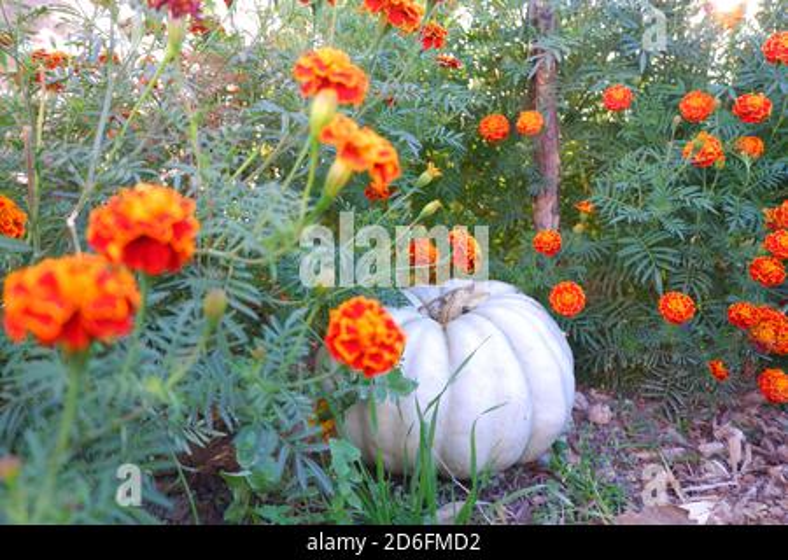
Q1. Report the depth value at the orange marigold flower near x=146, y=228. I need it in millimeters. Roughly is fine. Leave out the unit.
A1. 559

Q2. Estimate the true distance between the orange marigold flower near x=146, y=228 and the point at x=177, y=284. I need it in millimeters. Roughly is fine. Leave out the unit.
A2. 273

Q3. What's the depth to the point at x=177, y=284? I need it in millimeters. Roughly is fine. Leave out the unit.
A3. 828

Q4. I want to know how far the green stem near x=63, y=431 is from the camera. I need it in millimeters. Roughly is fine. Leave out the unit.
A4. 537

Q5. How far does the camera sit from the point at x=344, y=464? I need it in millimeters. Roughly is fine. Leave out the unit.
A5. 793

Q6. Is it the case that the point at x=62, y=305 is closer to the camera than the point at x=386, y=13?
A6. Yes

